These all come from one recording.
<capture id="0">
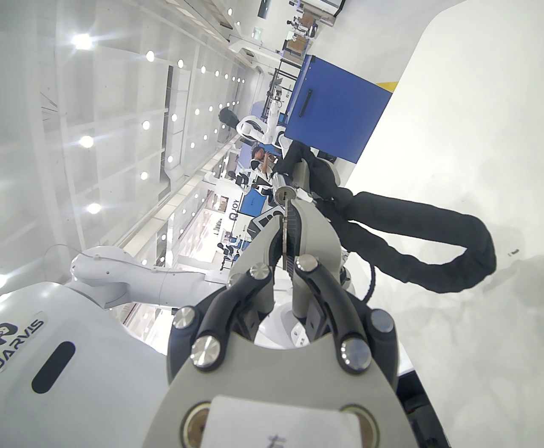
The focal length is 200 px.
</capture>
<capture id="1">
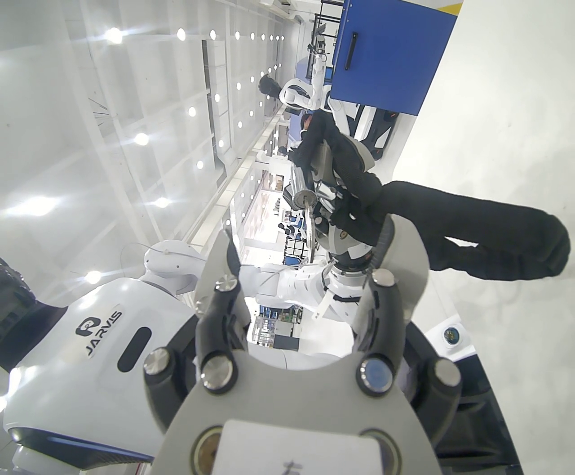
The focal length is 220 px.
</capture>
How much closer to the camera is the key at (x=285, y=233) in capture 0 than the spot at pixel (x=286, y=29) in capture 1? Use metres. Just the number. 5.32
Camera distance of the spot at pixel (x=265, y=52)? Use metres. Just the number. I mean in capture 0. 5.44
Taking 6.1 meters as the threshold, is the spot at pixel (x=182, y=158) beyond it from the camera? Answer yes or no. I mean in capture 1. no
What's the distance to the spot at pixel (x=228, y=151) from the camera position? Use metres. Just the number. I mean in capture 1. 5.74
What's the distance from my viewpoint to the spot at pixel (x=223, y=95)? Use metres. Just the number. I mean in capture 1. 4.97
